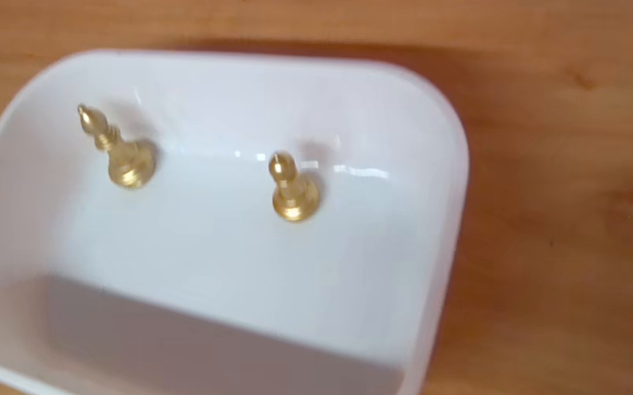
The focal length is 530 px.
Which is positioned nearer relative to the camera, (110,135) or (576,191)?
(576,191)

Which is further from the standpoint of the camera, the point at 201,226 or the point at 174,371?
the point at 201,226

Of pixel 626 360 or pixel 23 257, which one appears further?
pixel 23 257

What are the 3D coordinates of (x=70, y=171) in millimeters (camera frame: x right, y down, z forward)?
(-155, -14, 328)

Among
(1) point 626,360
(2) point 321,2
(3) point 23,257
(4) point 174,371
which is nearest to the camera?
(1) point 626,360

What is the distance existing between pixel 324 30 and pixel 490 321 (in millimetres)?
203

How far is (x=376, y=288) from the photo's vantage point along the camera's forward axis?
0.26m

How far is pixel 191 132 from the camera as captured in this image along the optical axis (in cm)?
32.5

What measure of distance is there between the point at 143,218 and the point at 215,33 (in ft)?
0.45

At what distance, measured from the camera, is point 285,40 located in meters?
0.36

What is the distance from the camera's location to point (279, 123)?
11.44 inches

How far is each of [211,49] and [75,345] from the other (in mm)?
203

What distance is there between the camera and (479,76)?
0.31m

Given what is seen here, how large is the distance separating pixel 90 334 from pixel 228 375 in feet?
0.30

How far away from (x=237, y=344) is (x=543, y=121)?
0.615 ft

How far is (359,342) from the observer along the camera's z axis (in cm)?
25.0

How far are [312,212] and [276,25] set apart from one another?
0.14 meters

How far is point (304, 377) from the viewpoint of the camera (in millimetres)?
248

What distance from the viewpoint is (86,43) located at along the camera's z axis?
0.41 meters

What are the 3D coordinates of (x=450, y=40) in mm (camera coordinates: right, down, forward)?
(75, -82, 331)

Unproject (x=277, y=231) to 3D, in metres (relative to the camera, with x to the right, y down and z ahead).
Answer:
(-0.023, 0.018, 0.291)

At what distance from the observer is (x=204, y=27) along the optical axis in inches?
15.32

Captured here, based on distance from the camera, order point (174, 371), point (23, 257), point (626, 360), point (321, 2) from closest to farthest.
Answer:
1. point (626, 360)
2. point (174, 371)
3. point (23, 257)
4. point (321, 2)
